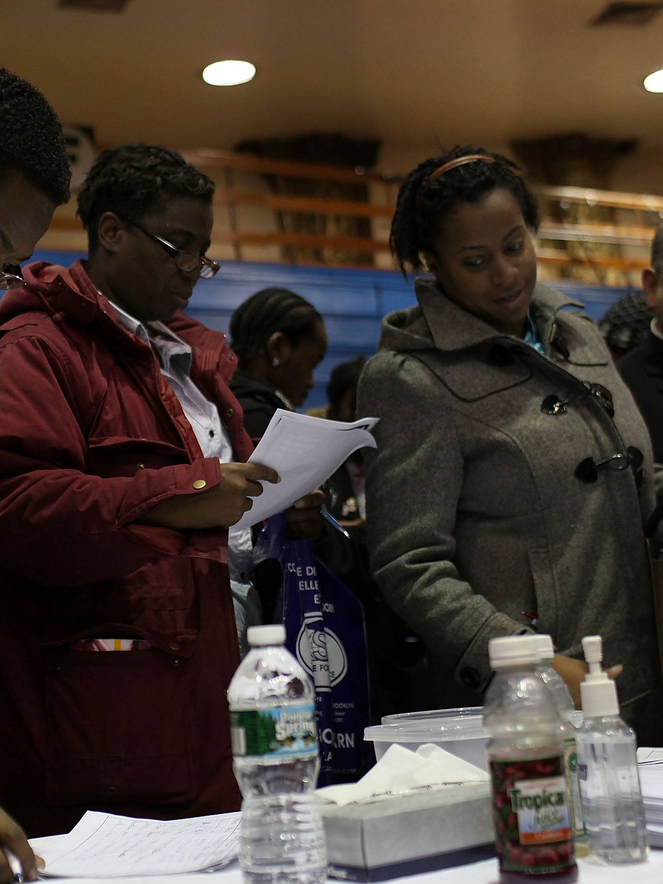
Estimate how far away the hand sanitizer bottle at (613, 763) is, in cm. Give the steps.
Edge pixels: (592, 636), (619, 864)
True span ≈ 19.5 cm
Span in the image = √((619 - 592)² + (864 - 636)²) = 230 px
Focal length ≈ 1190 px
Distance from the camera = focal length · true span / span in the image = 1190 · 19.5 / 230 = 100.9 cm
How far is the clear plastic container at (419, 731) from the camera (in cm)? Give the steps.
Edge pixels: (364, 736), (487, 736)
True span ≈ 14.2 cm
Span in the image = 487 - 364 = 123 px
Distance from the camera = focal length · true span / span in the image = 1190 · 14.2 / 123 = 137.4 cm
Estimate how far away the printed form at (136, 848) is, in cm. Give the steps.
Edge pixels: (32, 844), (240, 844)
True span ≈ 20.2 cm
Span in the image = 240 - 32 = 208 px
Distance from the camera = focal length · true span / span in the image = 1190 · 20.2 / 208 = 115.6 cm
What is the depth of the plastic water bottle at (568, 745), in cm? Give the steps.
Edge pixels: (539, 634), (586, 856)
True span ≈ 20.0 cm
Span in the image = √((586 - 539)² + (856 - 634)²) = 227 px
Distance from the camera = focal length · true span / span in the image = 1190 · 20.0 / 227 = 104.8 cm
